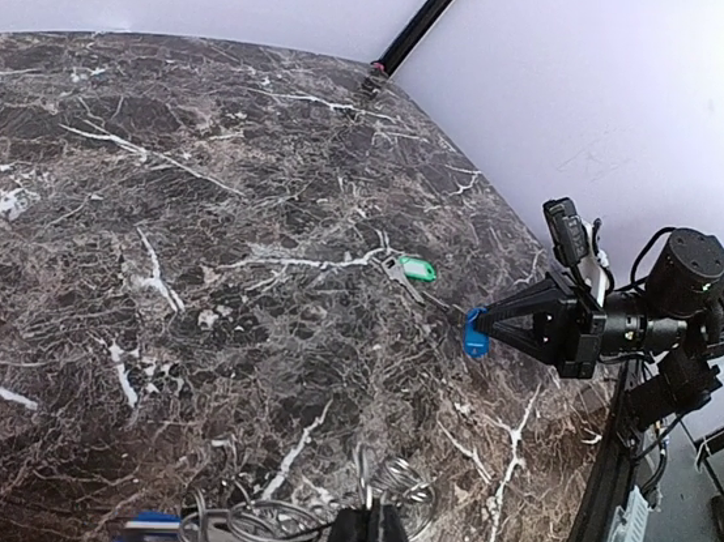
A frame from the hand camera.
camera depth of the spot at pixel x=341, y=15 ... 26.9 inches
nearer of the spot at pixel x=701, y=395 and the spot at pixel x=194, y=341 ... the spot at pixel x=194, y=341
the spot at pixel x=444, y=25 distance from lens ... 31.7 inches
